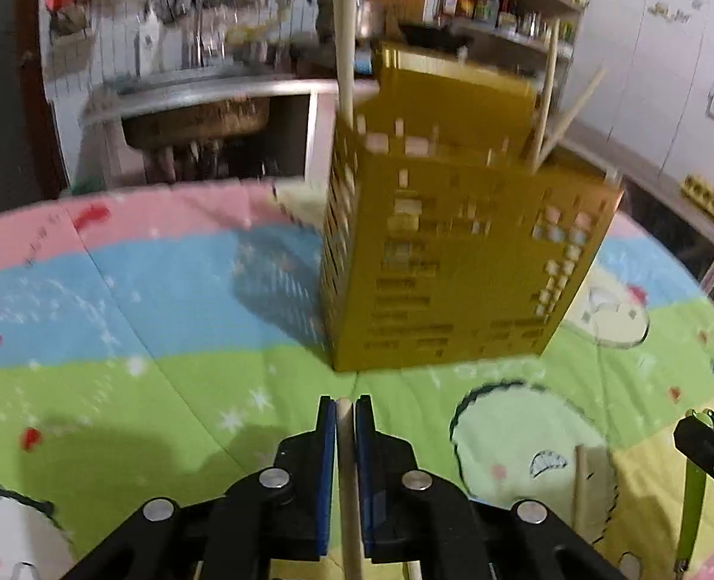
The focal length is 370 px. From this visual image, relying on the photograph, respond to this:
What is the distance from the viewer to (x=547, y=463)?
0.171 metres

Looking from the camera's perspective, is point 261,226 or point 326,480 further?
point 261,226

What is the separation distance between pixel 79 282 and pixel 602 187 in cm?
34.3

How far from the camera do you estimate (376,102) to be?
0.605ft

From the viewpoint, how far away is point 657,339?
0.258 m

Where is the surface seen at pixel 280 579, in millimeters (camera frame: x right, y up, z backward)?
(-31, -120, -117)

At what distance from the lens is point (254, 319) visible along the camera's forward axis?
223 millimetres

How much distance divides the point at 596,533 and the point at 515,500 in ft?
0.199

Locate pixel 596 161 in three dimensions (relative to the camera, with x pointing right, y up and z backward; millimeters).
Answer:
(879, 487, -1103)

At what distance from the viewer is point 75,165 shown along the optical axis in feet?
3.534

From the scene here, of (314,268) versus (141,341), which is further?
(314,268)

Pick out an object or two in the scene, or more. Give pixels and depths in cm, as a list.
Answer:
- single wooden chopstick (352,535): 9.2 cm

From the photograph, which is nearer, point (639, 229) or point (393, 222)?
point (393, 222)

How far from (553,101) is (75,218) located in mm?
2083

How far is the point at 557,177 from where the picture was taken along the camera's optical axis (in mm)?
150

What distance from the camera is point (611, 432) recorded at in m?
0.191

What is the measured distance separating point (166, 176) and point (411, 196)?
1.441 m

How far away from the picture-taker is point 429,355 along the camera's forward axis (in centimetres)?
21.2
